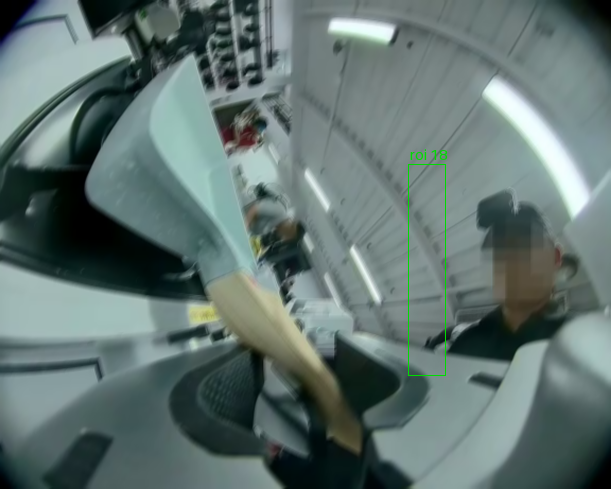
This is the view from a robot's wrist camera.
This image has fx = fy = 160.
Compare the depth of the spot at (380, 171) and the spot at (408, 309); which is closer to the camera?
The spot at (380, 171)
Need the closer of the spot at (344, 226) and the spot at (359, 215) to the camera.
The spot at (359, 215)
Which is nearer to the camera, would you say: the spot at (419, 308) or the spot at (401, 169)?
The spot at (401, 169)
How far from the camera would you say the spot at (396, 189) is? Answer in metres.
2.12m
